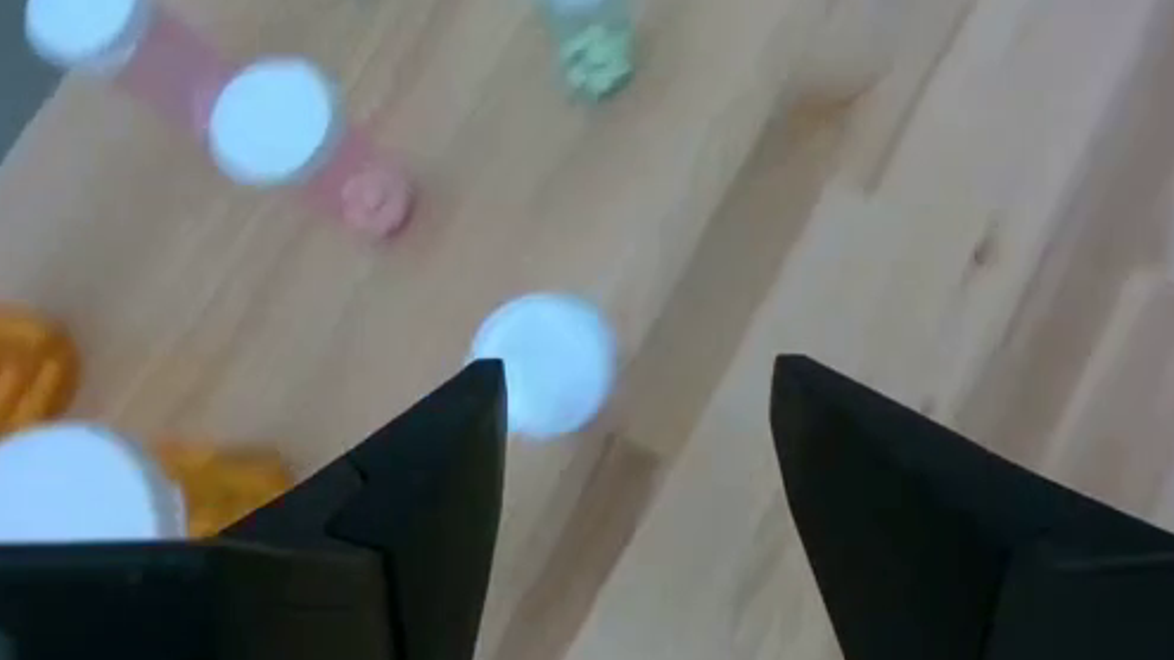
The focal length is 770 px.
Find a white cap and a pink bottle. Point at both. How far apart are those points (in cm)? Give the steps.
White cap: at (546, 333), depth ≈ 14.1 cm
Pink bottle: at (283, 136), depth ≈ 15.5 cm
Difference across the image ≈ 6.6 cm
Depth difference = 15.5 - 14.1 = 1.4 cm
Total distance = √(difference across the image² + depth difference²) = √(6.6² + 1.4²) = 6.7 cm
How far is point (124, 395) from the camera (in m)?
0.21
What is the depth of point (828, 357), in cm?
33.5
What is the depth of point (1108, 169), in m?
0.34
